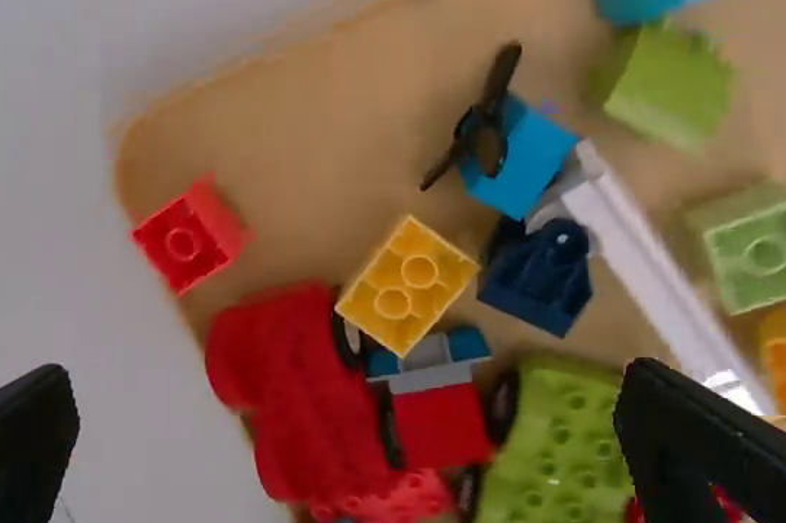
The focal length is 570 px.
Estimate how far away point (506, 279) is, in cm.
19.3
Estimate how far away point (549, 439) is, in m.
0.216
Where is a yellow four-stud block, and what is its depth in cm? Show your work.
Location: (406, 286)
Edge pixels: (368, 334), (443, 240)
Size in the image = √((443 - 368)² + (334 - 240)²) = 120 px
Real size ≈ 4.7 cm
Depth = focal length · real size / size in the image = 570 · 4.7 / 120 = 22.3 cm
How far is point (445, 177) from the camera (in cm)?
21.8
